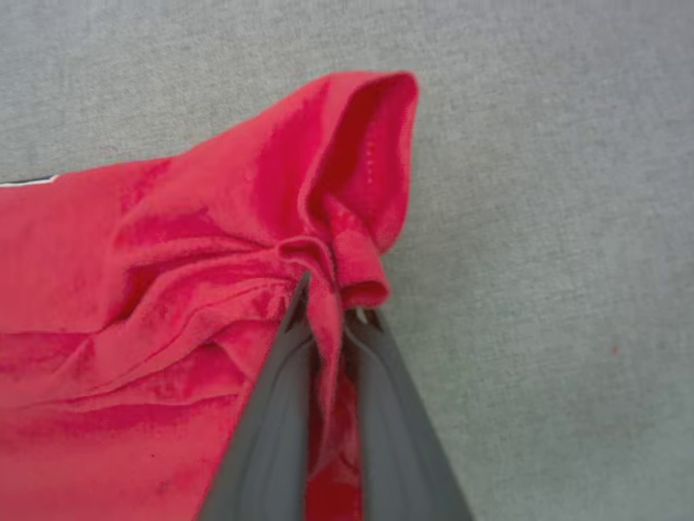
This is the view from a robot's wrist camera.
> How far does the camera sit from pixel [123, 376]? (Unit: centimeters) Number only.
12.1
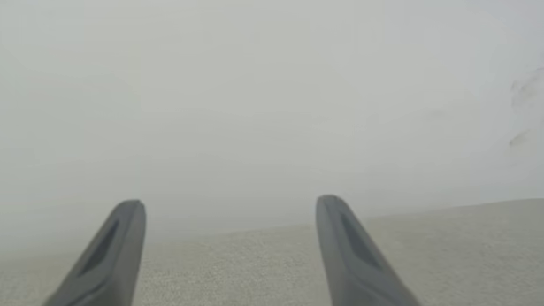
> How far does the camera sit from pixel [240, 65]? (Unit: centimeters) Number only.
51.3
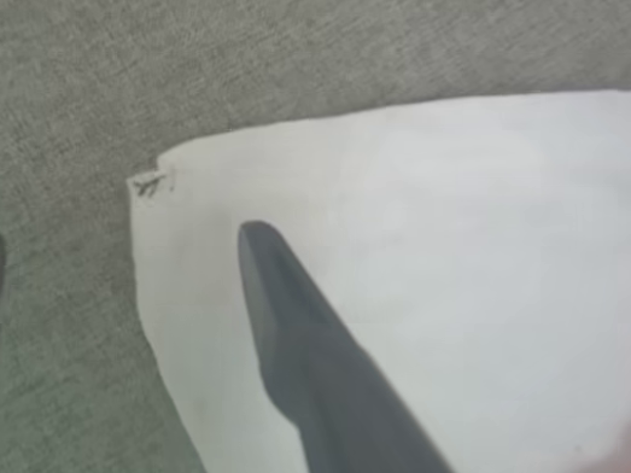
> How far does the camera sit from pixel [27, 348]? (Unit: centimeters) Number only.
11.6
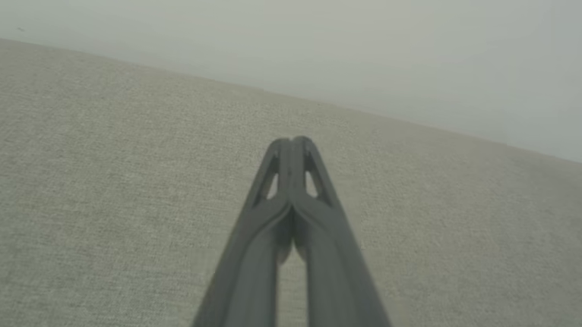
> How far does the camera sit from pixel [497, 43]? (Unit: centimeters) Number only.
58.2
